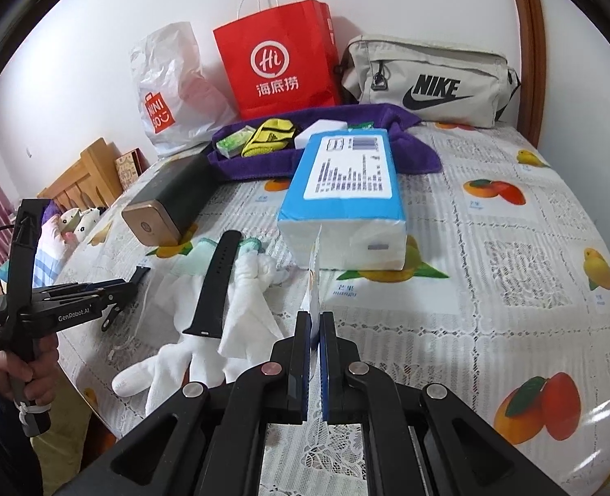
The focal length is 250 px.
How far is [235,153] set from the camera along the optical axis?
0.41m

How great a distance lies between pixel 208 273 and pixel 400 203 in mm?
158

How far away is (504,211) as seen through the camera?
0.20 metres

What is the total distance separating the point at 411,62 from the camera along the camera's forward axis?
0.34 meters

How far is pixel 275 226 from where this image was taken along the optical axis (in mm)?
261

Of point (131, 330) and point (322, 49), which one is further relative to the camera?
point (322, 49)

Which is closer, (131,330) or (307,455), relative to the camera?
(307,455)

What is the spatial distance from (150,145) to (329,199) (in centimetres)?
91.3

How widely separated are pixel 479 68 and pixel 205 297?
1.869 feet

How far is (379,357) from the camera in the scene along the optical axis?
0.473 ft

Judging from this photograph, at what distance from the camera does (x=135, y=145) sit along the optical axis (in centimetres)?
76.5

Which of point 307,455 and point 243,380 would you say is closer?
point 243,380

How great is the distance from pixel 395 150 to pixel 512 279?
0.19m

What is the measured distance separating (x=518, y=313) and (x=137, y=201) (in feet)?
1.31

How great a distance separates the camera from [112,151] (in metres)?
0.78

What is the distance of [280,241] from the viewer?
9.53 inches

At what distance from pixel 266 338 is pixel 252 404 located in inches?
4.03

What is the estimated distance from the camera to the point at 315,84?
0.43 m

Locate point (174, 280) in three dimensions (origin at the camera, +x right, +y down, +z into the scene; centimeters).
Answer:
(-11.3, 2.7, 19.4)

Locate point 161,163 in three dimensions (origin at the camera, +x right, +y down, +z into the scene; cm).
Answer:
(-36.8, -21.7, 54.2)

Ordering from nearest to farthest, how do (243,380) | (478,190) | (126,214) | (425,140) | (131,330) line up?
(243,380)
(131,330)
(478,190)
(126,214)
(425,140)

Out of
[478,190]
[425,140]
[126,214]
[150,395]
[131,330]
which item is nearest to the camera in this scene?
[150,395]

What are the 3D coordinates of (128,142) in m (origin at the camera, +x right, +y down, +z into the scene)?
(-0.712, -0.425, 0.761)
